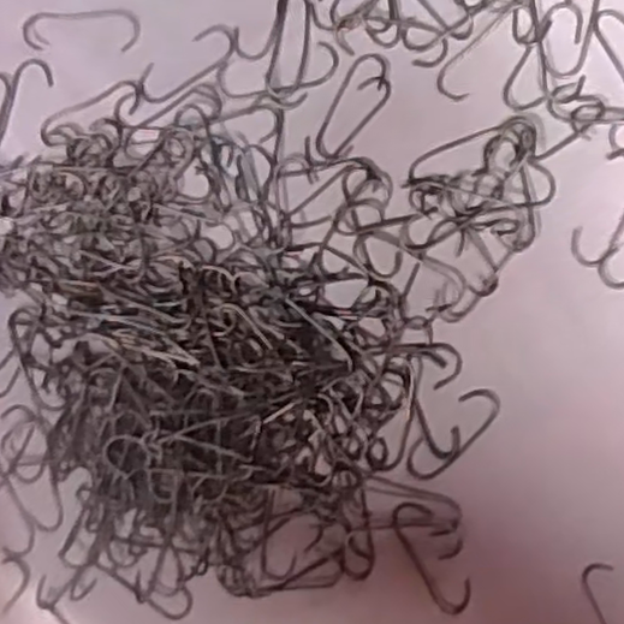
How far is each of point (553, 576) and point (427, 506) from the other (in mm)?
51

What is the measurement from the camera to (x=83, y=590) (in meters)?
0.349

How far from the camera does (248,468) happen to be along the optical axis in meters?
0.328

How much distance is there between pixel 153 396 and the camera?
324mm

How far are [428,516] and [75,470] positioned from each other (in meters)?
0.135

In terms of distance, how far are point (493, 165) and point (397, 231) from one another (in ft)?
0.140

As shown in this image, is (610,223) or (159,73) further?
(159,73)

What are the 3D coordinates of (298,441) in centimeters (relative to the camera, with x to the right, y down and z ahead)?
(-0.4, 4.7, 32.6)

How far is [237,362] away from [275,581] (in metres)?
0.084

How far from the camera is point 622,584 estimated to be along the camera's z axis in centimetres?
30.9

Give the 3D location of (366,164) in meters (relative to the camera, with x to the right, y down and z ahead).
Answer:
(0.020, -0.055, 0.312)

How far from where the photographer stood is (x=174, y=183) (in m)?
0.327

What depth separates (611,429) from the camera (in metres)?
0.304

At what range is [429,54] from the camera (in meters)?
0.303

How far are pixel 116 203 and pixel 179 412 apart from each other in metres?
0.082

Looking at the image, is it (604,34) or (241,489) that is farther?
(241,489)

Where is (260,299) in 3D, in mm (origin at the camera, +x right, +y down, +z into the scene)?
(-19, -5, 323)

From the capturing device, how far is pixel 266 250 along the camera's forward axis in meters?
0.322

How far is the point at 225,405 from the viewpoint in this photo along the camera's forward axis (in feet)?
1.059

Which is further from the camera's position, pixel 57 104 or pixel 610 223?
pixel 57 104
